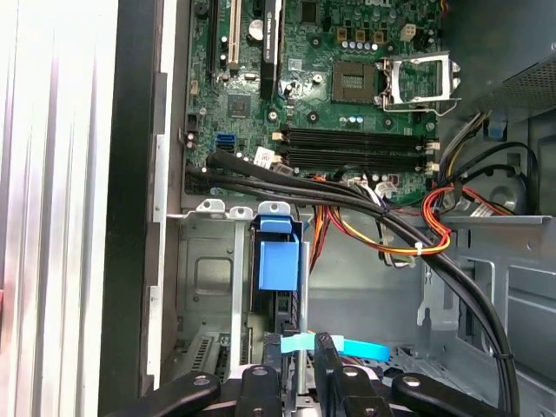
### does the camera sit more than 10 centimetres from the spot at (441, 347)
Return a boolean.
true

